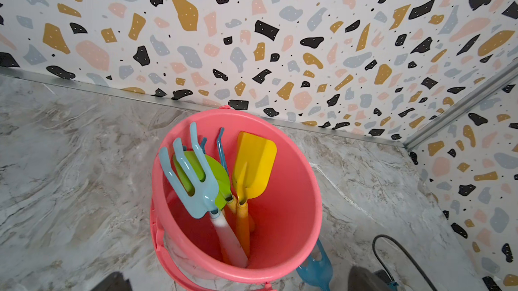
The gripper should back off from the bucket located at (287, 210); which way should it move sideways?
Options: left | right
left
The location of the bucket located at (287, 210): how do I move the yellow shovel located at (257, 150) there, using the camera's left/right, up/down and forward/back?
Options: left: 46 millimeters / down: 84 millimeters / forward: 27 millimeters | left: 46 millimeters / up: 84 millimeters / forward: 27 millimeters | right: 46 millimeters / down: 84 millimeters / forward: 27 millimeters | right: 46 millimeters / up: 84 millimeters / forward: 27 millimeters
right: 46 millimeters / down: 84 millimeters / forward: 27 millimeters
